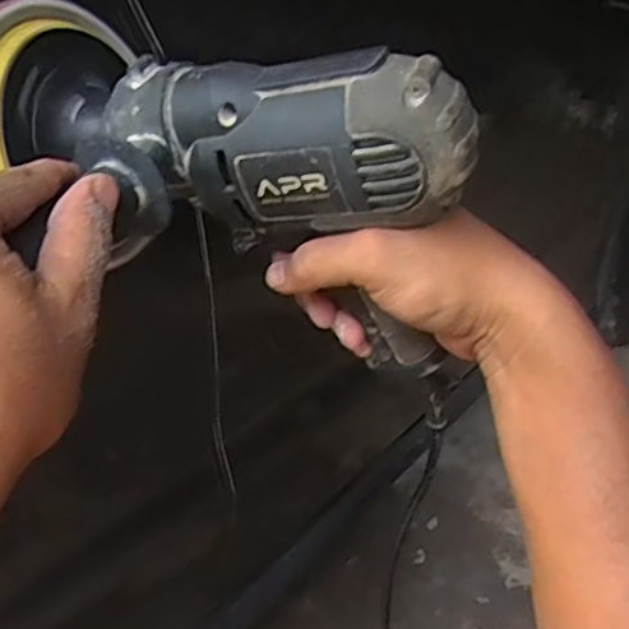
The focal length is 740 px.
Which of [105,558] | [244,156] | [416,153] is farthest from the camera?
[105,558]

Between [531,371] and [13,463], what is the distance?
223 millimetres

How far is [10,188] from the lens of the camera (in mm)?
262

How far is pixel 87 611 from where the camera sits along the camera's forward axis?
1082 millimetres

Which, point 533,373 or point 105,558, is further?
point 105,558

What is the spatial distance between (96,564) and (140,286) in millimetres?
425

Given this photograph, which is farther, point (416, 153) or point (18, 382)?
point (416, 153)

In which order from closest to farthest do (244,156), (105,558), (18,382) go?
1. (18,382)
2. (244,156)
3. (105,558)

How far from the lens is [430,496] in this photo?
136.1cm

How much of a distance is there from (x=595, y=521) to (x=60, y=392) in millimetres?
226

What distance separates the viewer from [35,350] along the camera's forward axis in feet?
0.76

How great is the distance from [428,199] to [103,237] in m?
0.13

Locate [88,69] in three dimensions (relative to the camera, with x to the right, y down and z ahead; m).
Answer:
(-0.116, -0.125, 0.382)

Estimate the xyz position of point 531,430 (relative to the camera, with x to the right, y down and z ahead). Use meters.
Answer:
(0.100, 0.054, 0.343)

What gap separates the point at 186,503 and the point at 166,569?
0.336 ft

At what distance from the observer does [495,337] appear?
34.8 cm

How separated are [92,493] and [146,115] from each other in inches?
36.54

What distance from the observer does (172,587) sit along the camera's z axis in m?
1.13

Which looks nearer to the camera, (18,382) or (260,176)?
(18,382)

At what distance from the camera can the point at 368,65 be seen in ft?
0.98

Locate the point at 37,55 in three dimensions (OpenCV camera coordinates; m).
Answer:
(-0.132, -0.123, 0.355)

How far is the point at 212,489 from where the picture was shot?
116.6cm

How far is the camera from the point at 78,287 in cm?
25.5
